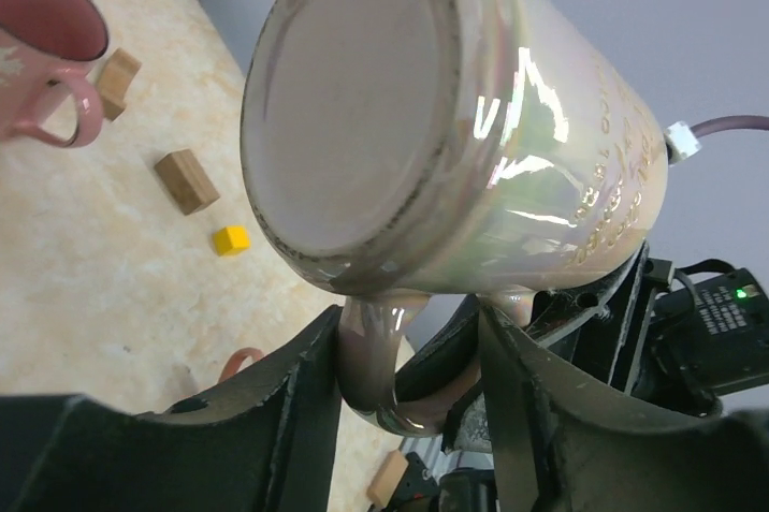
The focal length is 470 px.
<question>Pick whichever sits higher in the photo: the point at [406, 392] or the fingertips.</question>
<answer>The fingertips.</answer>
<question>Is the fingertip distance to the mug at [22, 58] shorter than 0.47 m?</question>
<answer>Yes.</answer>
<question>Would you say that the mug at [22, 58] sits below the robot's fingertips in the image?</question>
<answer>No.</answer>
